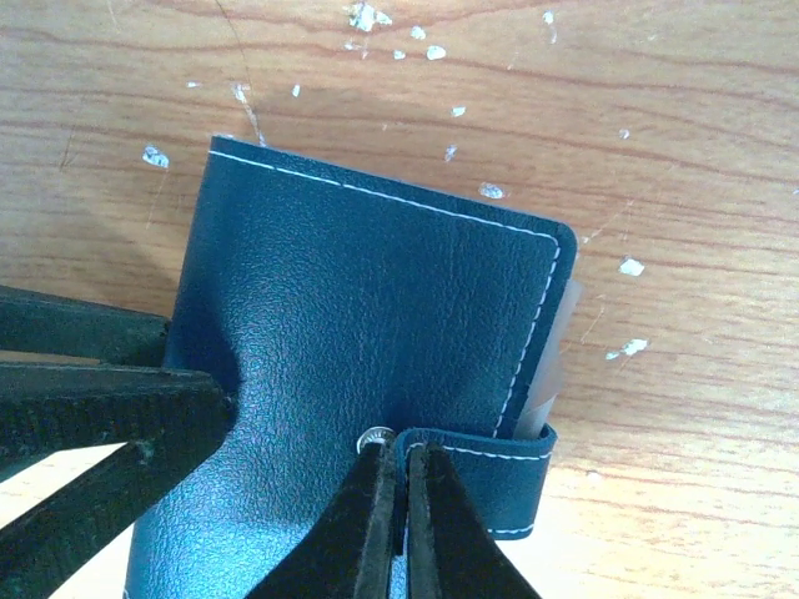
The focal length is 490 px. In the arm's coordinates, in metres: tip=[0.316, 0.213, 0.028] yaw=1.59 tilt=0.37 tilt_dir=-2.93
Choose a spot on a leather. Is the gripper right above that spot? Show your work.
Leather: at (351, 302)
Spot straight below the gripper: (412, 426)
Error right in the picture ≈ -0.009 m
Error up in the picture ≈ 0.031 m
Picture right, in the arm's axes = (cos(yaw), sin(yaw)) = (cos(1.59), sin(1.59)) = (-0.019, 1.000)
Picture up, in the arm's axes = (-sin(yaw), cos(yaw)) = (-1.000, -0.019)
Move = error right · picture right + error up · picture up = -0.009 · (-0.019, 1.000) + 0.031 · (-1.000, -0.019) = (-0.031, -0.010) m
Goal = tip + move = (0.316, 0.213) + (-0.031, -0.010) = (0.285, 0.203) m
Distance to move = √((-0.031)² + (-0.010)²) = 0.033 m
Lined up (within 0.02 m)? 0.033 ≥ 0.02, so no
